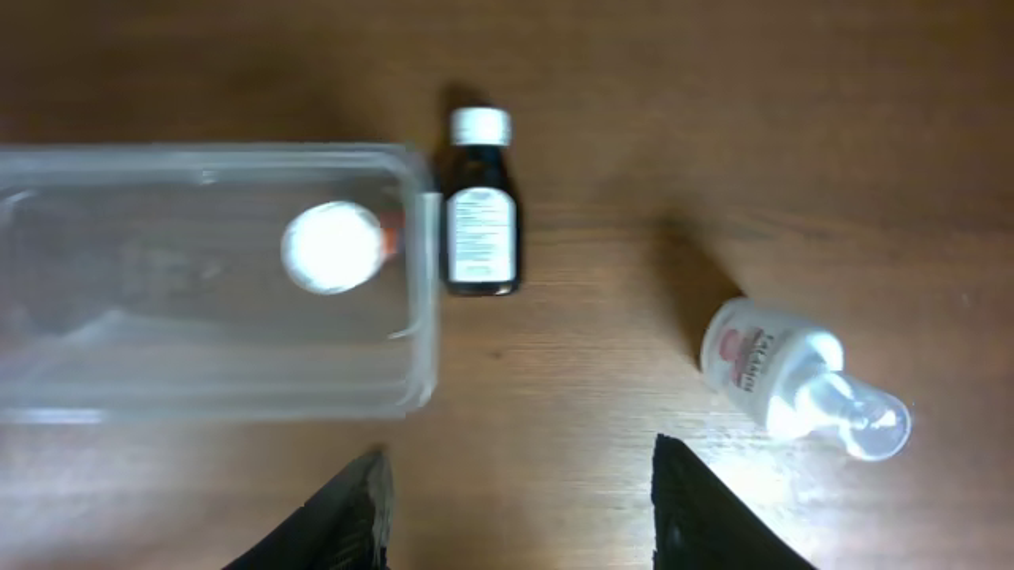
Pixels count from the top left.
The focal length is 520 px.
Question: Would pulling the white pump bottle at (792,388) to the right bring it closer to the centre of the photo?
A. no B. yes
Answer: A

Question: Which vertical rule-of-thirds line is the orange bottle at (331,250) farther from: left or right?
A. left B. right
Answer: B

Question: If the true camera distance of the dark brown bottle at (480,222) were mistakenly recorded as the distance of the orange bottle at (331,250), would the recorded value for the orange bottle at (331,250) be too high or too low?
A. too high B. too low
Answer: A

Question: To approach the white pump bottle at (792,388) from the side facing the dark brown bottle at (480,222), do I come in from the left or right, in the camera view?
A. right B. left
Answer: B

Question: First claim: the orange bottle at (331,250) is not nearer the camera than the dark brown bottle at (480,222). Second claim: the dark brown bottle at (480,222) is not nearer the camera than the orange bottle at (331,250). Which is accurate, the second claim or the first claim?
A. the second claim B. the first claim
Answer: A

